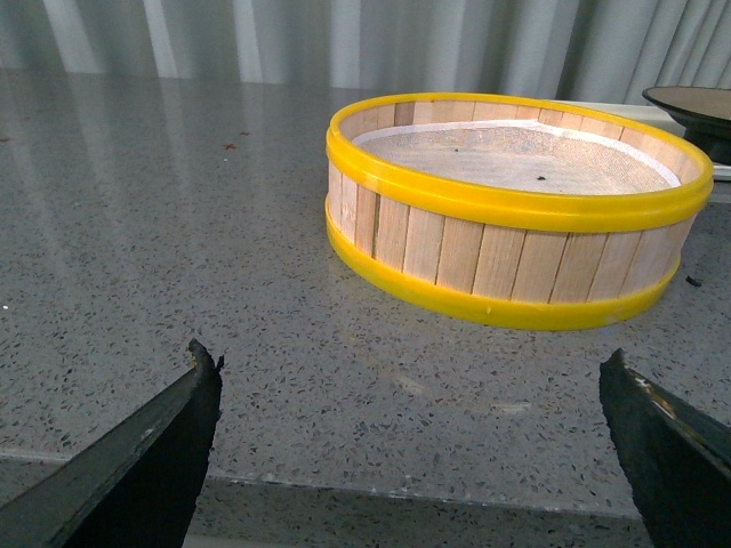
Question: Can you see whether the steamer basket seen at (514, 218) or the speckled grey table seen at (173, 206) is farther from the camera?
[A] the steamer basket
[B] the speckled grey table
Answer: B

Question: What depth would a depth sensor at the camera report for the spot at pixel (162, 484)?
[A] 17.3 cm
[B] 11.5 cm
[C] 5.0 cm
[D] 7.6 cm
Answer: D

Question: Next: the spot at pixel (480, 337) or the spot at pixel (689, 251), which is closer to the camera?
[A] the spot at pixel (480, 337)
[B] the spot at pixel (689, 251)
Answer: A

